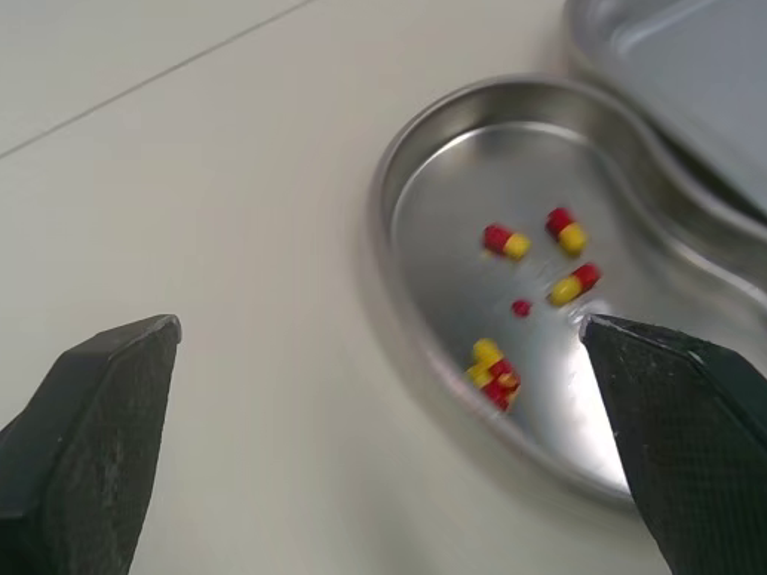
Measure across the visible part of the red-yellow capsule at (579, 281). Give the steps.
True span ≈ 2.0 cm
Endpoints: (550, 301), (597, 270)
Apparent span = √((597 − 550)² + (301 − 270)²) = 56 px
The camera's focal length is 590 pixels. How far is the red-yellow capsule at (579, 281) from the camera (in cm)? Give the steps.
Depth = focal length × true span ÷ apparent span = 590 × 2.0 ÷ 56 = 21.1 cm
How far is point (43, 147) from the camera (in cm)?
30.1
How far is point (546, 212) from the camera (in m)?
0.22
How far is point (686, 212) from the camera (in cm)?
20.3
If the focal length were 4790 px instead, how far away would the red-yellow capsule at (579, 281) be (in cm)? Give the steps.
Depth = focal length × true span ÷ apparent span = 4790 × 2.0 ÷ 56 = 171.1 cm
